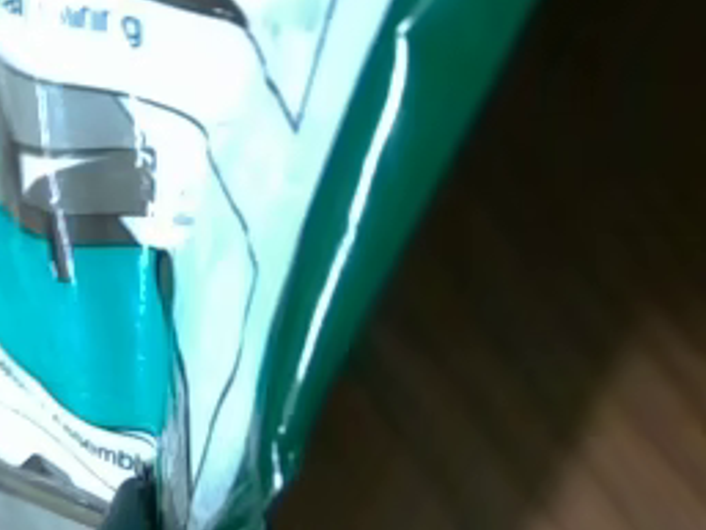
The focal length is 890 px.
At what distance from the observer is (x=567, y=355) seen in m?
0.124

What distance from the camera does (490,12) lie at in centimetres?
10.4

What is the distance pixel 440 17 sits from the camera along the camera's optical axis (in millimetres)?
103

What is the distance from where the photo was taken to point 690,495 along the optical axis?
129mm

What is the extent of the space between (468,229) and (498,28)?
0.026 metres

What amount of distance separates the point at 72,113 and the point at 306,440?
0.058 m

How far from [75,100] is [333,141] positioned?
1.32 inches

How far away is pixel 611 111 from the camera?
0.110 meters

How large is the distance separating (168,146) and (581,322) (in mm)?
57

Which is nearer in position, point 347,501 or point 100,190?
point 100,190

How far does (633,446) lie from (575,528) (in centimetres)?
1.6

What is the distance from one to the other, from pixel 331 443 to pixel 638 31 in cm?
7.0

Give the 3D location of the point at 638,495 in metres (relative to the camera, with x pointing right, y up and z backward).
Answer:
(0.037, -0.031, -0.131)

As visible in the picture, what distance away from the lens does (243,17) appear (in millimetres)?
102

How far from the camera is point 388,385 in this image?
0.130 metres

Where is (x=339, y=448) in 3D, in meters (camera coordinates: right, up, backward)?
(-0.003, -0.027, -0.136)

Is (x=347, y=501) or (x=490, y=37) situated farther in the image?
(x=347, y=501)

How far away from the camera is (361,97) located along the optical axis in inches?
4.16

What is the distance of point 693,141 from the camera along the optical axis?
110mm

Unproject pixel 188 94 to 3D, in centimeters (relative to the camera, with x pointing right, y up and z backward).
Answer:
(-2.0, 2.1, -10.7)
